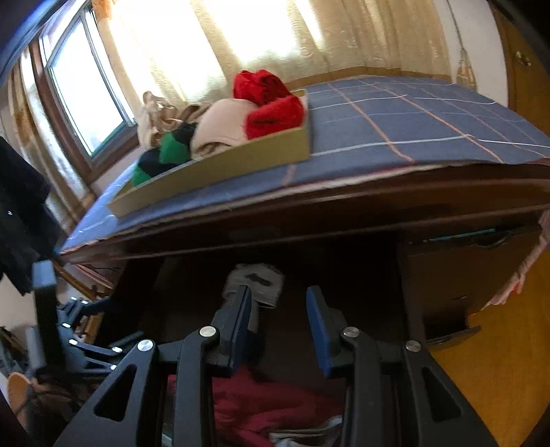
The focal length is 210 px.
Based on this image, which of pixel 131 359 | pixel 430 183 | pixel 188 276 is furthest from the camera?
pixel 188 276

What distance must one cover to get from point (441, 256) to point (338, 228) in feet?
0.531

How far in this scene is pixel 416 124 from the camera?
171mm

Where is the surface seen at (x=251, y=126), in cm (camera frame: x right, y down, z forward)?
(-2.3, -9.7, 16.6)

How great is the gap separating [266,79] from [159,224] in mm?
210

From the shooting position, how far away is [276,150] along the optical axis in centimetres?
16.9

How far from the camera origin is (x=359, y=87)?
0.374m

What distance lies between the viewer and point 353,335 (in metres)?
0.074

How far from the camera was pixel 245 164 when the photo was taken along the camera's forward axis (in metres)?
0.182

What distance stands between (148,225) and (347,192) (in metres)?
0.199

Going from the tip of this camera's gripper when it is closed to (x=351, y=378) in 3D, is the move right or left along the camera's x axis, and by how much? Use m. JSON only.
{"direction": "right", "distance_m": 0.023}

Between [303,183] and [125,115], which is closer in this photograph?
[303,183]

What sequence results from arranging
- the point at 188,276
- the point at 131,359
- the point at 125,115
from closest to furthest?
the point at 131,359
the point at 188,276
the point at 125,115

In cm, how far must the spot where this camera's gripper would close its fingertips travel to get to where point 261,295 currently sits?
13.8

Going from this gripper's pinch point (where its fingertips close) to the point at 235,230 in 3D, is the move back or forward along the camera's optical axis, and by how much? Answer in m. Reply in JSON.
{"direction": "forward", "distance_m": 0.050}

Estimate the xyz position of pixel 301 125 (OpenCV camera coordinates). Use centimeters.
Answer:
(2.0, -9.3, 15.8)

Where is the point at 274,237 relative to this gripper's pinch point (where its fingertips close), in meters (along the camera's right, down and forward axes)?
(-0.004, -0.036, 0.056)

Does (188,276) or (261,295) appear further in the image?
(188,276)

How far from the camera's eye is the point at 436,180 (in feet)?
0.378

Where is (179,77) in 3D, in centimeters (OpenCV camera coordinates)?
(-33.3, -54.2, 50.7)

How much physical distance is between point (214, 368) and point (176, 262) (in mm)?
360

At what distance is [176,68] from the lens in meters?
0.479

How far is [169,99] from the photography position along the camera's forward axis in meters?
0.573

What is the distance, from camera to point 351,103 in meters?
0.278

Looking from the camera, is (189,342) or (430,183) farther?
(430,183)

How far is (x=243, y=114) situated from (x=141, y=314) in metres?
0.369

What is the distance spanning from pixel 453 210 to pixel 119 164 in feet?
4.201
